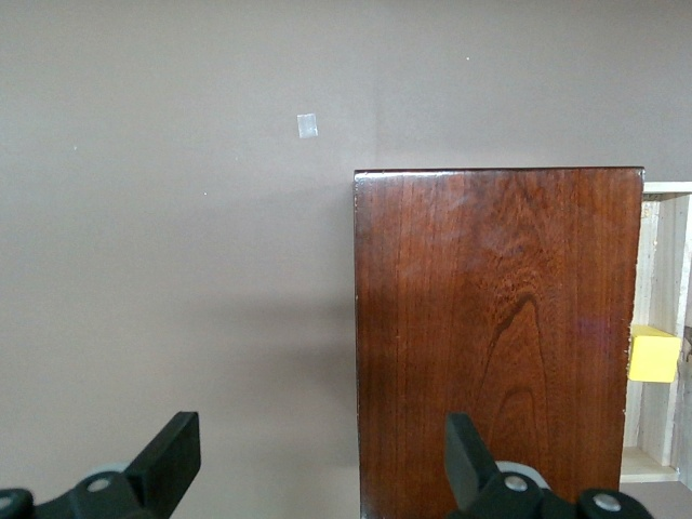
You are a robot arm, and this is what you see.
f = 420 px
(1) Let me know the depth of the block.
Solution: Looks like 43.1cm.
(2) Say the depth of the box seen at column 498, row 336.
Solution: Its depth is about 38.4cm.
(3) Estimate the left/right move needed to align the gripper with the box.
Solution: 14.7cm to the right to line up with the box.
(4) So is the block left of the fingers, or right of them?
Solution: From what I can see, right.
